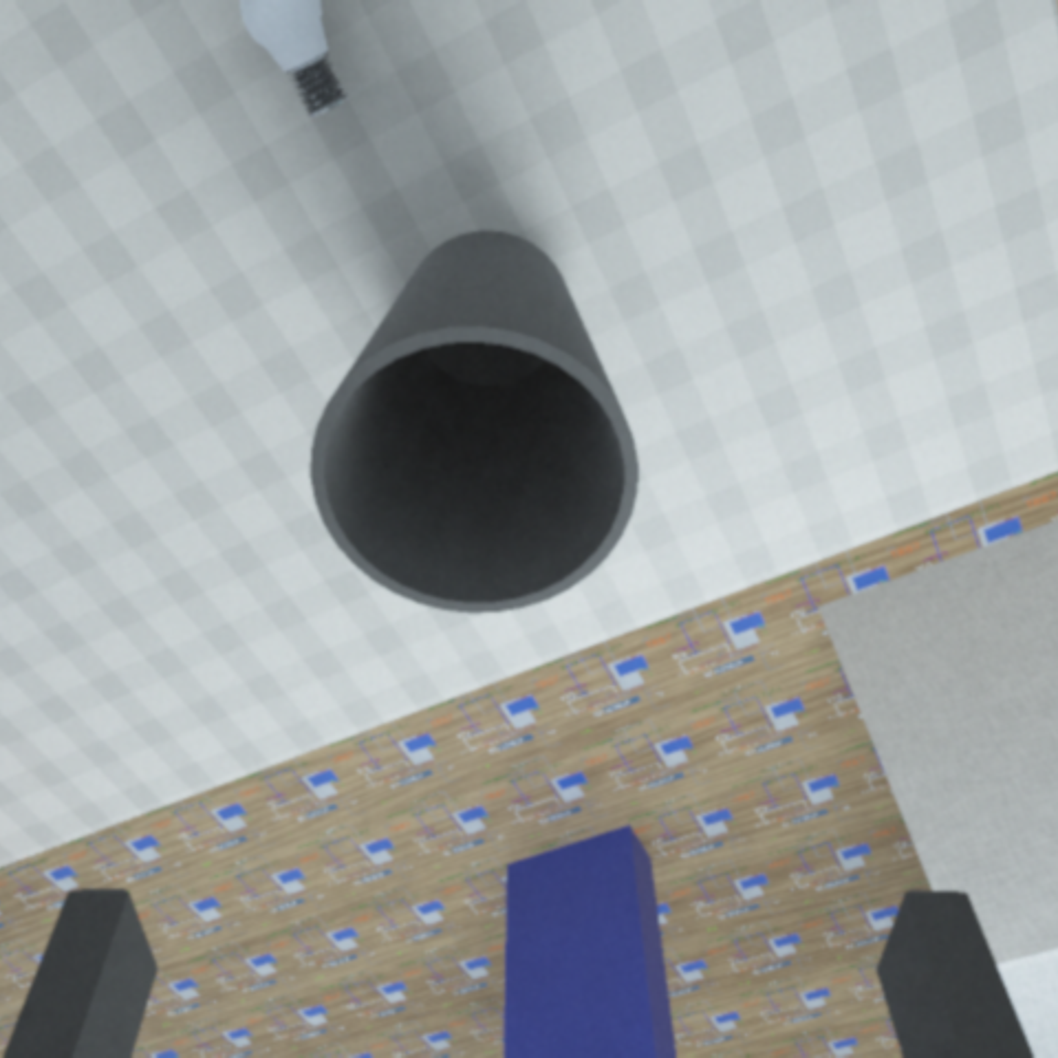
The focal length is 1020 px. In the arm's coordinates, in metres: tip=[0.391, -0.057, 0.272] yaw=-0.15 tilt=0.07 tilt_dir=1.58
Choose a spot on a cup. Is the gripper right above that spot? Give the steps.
Cup: at (477, 437)
Where the gripper would land: (520, 299)
Gap right in the image ≈ -0.013 m
Gap up in the image ≈ -0.029 m
Image right, in the arm's axes = (cos(yaw), sin(yaw)) = (cos(-0.15), sin(-0.15)) = (0.989, -0.149)
Image up, in the arm's axes = (-sin(yaw), cos(yaw)) = (0.149, 0.989)
Move = gap right * image right + gap up * image up = -0.013 * (0.989, -0.149) + (-0.029) * (0.149, 0.989) = (-0.017, -0.027) m
New position = tip + move = (0.391, -0.057) + (-0.017, -0.027) = (0.374, -0.084) m
Length of the move = sqrt((-0.017)^2 + (-0.027)^2) = 0.032 m
Lined up (within 0.02 m)? 0.032 >= 0.02, so no
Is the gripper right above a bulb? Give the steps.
Bulb: at (296, 47)
Where the gripper would land: (520, 299)
Gap right in the image ≈ -0.055 m
Gap up in the image ≈ 0.068 m
Image right, in the arm's axes = (cos(yaw), sin(yaw)) = (cos(-0.15), sin(-0.15)) = (0.989, -0.149)
Image up, in the arm's axes = (-sin(yaw), cos(yaw)) = (0.149, 0.989)
Move = gap right * image right + gap up * image up = -0.055 * (0.989, -0.149) + 0.068 * (0.149, 0.989) = (-0.044, 0.075) m
New position = tip + move = (0.391, -0.057) + (-0.044, 0.075) = (0.347, 0.018) m
Length of the move = sqrt((-0.044)^2 + 0.075^2) = 0.087 m
Lined up (within 0.02 m)? 0.087 >= 0.02, so no
